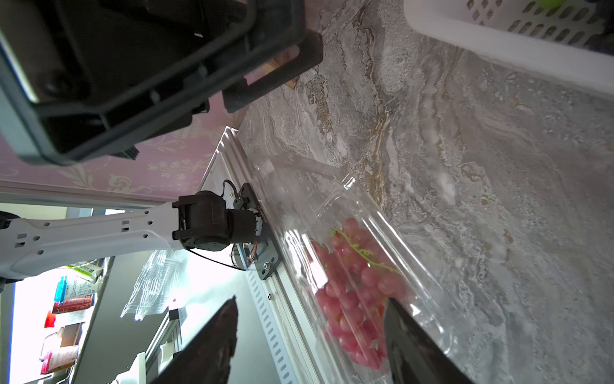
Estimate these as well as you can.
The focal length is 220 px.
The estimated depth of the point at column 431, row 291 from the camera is 22.8 cm.
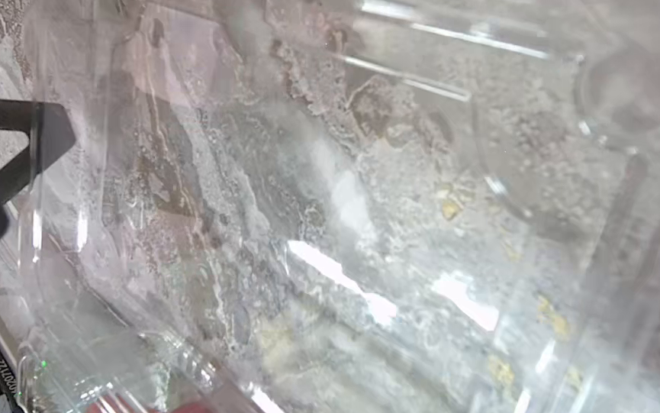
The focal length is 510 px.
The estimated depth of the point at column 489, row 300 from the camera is 13.8 cm.
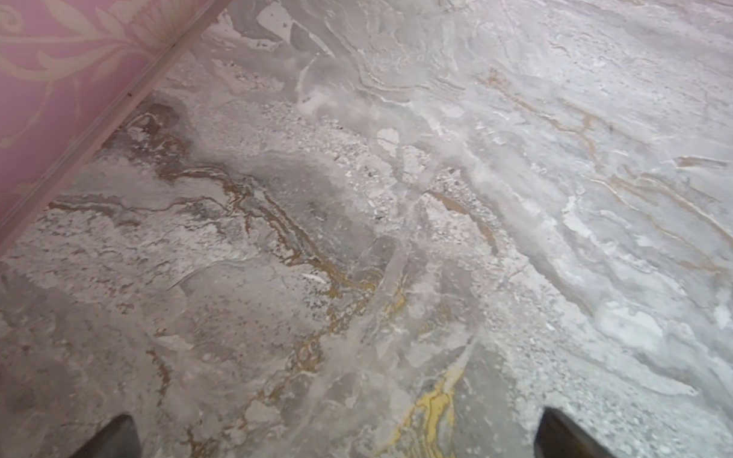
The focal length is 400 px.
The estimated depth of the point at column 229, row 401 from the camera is 14.7 cm.
